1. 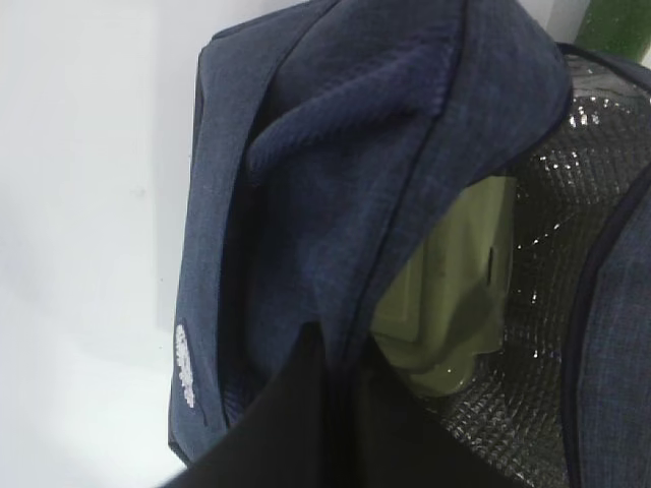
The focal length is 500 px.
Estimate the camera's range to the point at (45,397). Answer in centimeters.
33.4 cm.

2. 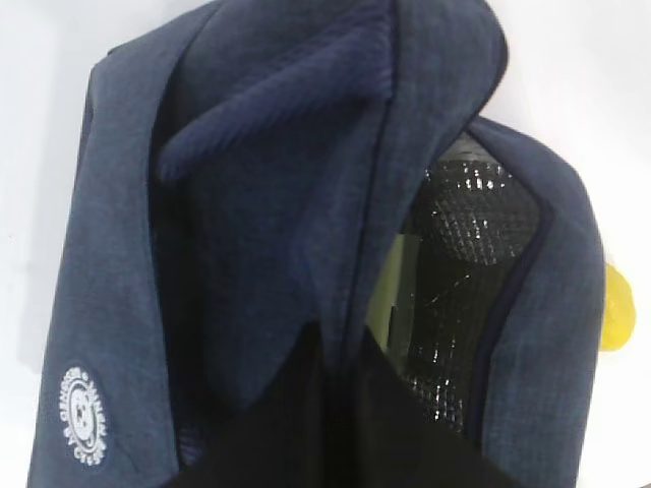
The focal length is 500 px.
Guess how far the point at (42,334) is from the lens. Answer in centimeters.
28.6 cm.

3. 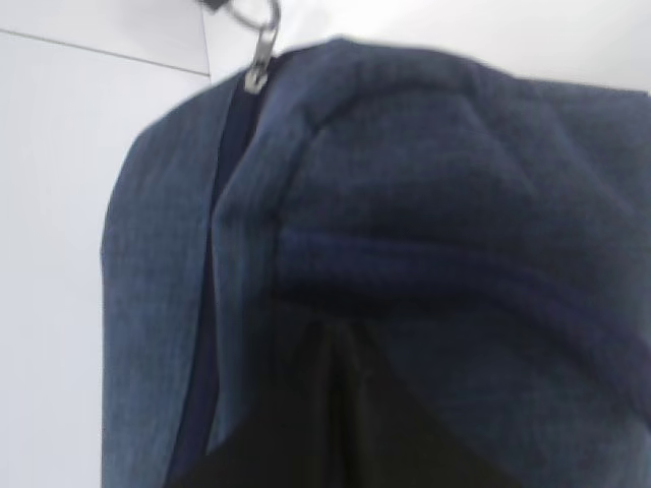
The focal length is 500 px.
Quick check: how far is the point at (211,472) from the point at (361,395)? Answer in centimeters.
2.9 cm.

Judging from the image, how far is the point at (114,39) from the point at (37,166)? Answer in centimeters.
14.8 cm.

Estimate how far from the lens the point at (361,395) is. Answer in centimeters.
8.5 cm.

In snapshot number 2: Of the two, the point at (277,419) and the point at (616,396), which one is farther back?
The point at (616,396).

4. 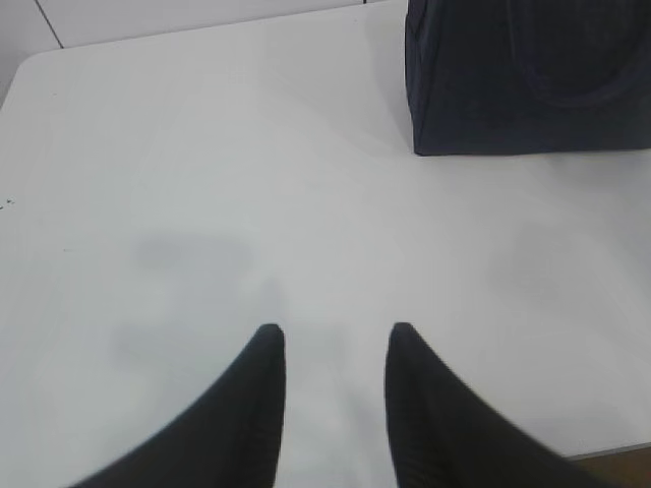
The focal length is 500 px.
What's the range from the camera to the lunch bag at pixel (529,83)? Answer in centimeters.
31.3 cm.

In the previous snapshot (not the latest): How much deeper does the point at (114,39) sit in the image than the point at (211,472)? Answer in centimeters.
41.5 cm.

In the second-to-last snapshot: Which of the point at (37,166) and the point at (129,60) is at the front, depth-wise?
The point at (37,166).

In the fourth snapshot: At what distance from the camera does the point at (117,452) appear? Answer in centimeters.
27.6 cm.

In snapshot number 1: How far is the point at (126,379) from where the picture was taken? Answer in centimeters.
33.2 cm.

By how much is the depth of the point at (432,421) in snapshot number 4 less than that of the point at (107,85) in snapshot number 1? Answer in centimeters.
23.7 cm.

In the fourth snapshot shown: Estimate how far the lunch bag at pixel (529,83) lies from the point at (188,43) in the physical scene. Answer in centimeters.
34.7 cm.

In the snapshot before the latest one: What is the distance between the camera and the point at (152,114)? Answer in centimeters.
48.5 cm.

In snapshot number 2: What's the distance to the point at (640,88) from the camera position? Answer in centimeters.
33.8 cm.

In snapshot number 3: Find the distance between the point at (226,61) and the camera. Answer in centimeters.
49.3 cm.

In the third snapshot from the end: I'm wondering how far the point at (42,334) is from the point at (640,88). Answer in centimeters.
40.5 cm.

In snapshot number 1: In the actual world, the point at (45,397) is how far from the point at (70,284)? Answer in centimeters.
7.9 cm.

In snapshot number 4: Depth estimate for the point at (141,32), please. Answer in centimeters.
52.6 cm.

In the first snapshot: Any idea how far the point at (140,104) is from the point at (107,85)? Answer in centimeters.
2.2 cm.

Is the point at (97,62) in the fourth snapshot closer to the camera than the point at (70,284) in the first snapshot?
Nope.

